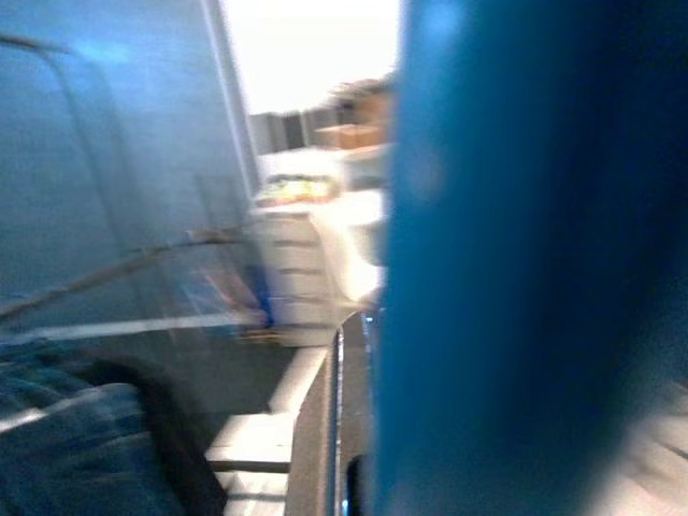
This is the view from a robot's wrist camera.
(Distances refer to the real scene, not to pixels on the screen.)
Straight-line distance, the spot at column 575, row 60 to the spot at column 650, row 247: 3.0 centimeters.
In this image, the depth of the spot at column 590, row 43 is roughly 6.4 centimeters.
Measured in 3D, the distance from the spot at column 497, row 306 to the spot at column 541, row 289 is 0.7 centimeters.
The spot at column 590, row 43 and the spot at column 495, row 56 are 1.5 centimeters apart.
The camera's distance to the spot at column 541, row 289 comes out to 6.6 centimeters.
